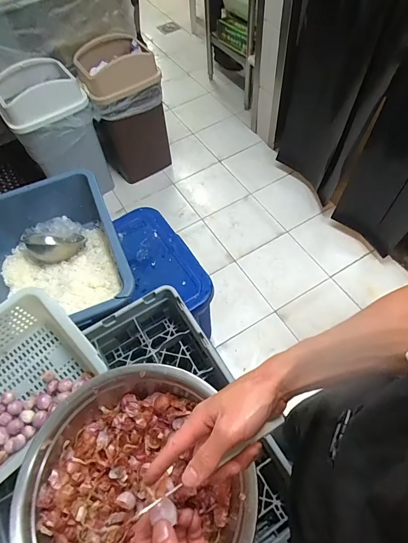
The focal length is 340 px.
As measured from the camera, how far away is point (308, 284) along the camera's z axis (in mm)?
1505

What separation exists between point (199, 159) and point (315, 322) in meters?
1.20

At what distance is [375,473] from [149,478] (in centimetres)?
20.6

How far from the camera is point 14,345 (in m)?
0.67

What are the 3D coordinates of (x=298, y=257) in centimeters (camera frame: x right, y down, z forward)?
(44.2, -6.3, 158.1)

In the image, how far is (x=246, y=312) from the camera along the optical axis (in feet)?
4.70

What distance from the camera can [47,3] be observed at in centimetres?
129.2

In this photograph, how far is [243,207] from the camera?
68.83 inches

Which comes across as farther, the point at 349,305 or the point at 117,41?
the point at 117,41

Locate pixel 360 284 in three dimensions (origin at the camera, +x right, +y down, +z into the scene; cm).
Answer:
(67.8, 5.5, 146.3)

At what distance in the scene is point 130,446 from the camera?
1.771ft

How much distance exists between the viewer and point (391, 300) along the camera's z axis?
0.35m

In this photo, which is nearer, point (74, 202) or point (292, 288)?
point (74, 202)

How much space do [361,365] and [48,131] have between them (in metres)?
1.57

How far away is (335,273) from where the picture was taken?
1.52 meters

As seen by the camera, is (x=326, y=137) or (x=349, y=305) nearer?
(x=349, y=305)

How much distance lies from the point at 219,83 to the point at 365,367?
250.1 cm

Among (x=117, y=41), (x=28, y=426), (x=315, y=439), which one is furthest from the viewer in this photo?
(x=117, y=41)

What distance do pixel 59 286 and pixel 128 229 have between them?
11.75 inches

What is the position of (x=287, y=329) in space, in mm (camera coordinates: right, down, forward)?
(346, 242, 1406)

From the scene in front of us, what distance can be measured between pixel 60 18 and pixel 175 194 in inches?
34.75

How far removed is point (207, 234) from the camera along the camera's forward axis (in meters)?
1.68

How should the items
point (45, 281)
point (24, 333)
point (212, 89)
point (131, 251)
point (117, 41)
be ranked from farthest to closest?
point (212, 89) → point (117, 41) → point (131, 251) → point (45, 281) → point (24, 333)
